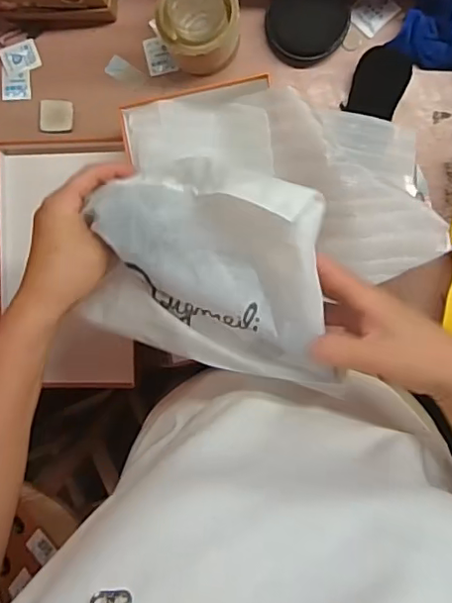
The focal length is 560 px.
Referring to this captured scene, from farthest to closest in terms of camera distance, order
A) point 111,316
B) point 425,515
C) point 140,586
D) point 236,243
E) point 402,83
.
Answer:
point 402,83, point 111,316, point 236,243, point 425,515, point 140,586

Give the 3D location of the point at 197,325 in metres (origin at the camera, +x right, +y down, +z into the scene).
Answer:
(-0.022, 0.017, 0.432)

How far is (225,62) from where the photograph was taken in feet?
2.044

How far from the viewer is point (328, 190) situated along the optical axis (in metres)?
0.540

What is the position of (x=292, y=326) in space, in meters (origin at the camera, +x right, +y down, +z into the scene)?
(0.046, 0.016, 0.388)

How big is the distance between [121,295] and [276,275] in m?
0.137

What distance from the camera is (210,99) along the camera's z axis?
594mm

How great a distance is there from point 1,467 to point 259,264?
236mm

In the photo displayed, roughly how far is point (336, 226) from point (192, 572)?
0.356 metres

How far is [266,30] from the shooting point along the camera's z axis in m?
0.634

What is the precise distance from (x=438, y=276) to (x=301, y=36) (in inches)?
12.25

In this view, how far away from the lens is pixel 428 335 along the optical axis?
392mm

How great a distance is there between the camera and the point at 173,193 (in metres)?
0.439

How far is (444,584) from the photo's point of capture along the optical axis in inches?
10.47

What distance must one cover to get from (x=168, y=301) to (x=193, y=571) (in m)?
0.205

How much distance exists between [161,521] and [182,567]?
31mm

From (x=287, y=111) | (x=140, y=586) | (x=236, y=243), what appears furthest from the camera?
(x=287, y=111)

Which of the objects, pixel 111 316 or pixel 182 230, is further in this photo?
pixel 111 316

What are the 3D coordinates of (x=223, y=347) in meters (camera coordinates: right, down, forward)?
(-0.002, 0.034, 0.428)

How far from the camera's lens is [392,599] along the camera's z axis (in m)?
0.258

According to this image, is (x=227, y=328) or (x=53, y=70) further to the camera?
(x=53, y=70)

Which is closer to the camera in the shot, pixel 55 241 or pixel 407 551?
pixel 407 551

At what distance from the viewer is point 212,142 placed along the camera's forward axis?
1.981ft
